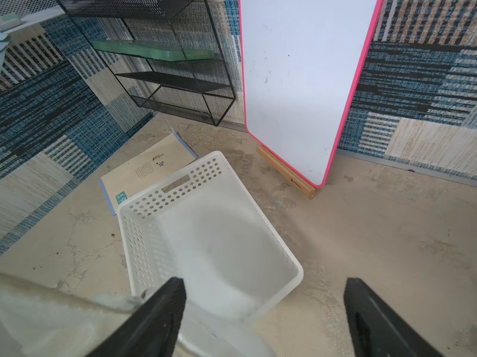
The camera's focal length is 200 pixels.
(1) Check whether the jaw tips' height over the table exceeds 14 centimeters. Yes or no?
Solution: yes
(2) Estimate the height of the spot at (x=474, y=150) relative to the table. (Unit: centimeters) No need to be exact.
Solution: 6
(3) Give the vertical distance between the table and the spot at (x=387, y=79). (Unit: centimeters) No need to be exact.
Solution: 18
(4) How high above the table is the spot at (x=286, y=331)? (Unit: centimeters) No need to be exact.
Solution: 0
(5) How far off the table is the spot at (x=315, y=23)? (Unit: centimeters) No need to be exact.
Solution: 32
